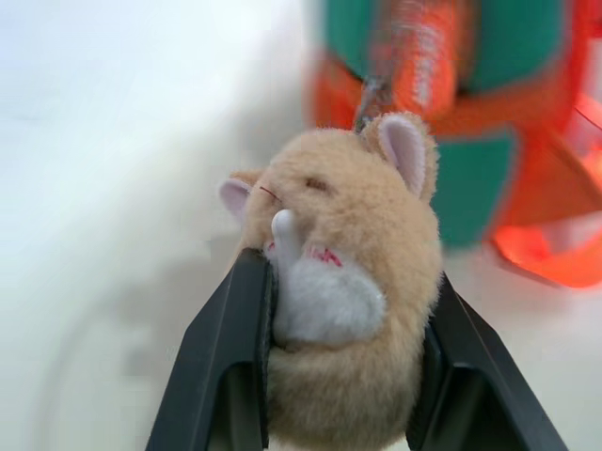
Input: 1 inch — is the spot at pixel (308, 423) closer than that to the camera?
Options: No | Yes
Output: No
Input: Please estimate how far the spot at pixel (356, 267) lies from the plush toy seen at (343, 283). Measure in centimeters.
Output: 0.4 centimeters
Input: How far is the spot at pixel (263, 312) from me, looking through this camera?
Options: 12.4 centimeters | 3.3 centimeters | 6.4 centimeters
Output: 6.4 centimeters
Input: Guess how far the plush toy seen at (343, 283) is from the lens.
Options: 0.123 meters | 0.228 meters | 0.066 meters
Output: 0.066 meters
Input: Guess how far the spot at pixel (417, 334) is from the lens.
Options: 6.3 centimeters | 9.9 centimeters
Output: 6.3 centimeters
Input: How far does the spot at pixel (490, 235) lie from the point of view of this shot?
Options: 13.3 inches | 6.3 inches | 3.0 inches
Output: 6.3 inches
